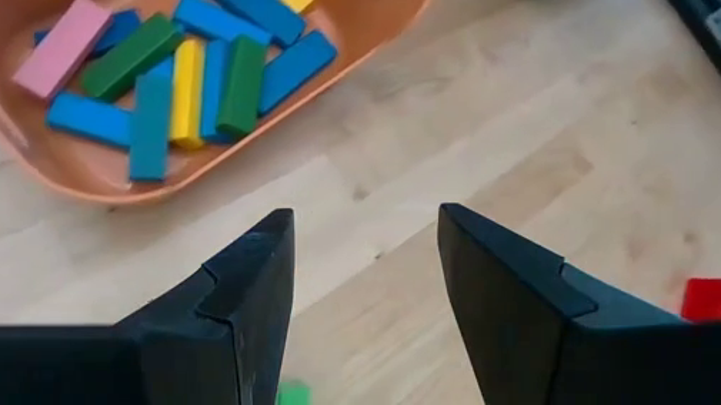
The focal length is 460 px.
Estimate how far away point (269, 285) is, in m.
0.076
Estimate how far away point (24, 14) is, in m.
0.307
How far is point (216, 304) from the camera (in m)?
0.063
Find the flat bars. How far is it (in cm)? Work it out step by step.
Pixel: (192, 70)
Opposite edges: (186, 149), (188, 37)
Apparent size = √((188 - 186)² + (149 - 37)²) = 112 px
Real size ≈ 8.1 cm
Distance from the camera = focal length × real size / apparent size = 460 × 8.1 / 112 = 33.3 cm
